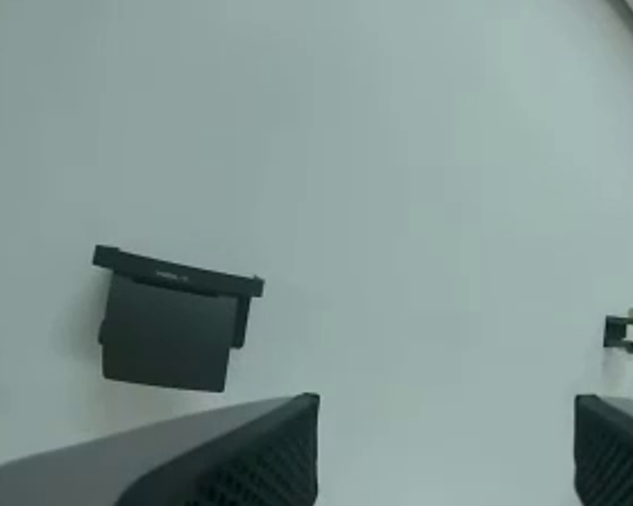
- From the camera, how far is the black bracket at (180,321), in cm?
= 36.5
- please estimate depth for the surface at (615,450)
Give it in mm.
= 52
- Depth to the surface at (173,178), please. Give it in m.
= 0.462
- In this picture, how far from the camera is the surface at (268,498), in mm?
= 73
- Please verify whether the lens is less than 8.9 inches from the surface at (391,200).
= No
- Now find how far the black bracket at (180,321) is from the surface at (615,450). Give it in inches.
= 14.7
